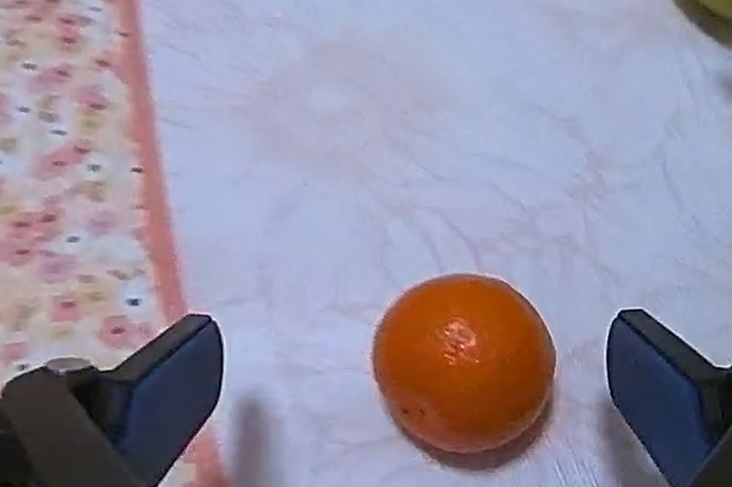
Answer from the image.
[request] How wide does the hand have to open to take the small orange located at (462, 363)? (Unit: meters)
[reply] 0.036
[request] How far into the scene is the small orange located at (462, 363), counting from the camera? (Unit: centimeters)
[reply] 15.8
